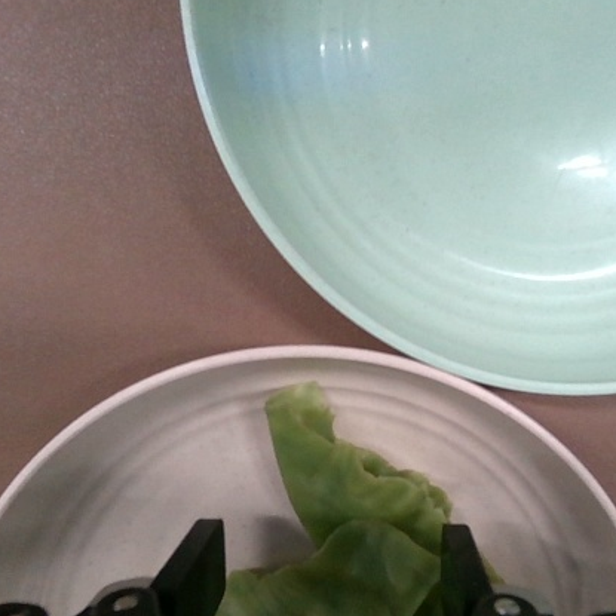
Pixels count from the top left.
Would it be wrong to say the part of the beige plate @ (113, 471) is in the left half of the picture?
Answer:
no
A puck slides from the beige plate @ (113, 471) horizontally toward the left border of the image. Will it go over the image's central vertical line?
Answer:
no
